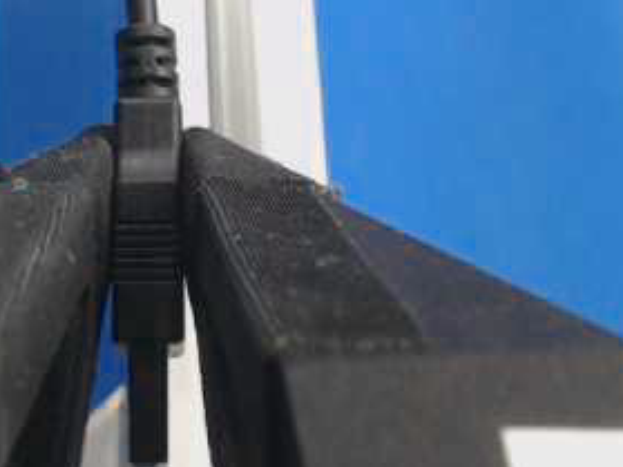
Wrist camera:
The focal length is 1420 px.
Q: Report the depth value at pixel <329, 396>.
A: 0.074m
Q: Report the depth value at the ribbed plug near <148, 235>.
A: 0.150m
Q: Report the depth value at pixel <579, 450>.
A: 0.071m
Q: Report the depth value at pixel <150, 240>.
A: 0.150m
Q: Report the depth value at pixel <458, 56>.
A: 0.278m
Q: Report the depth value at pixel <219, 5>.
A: 0.239m
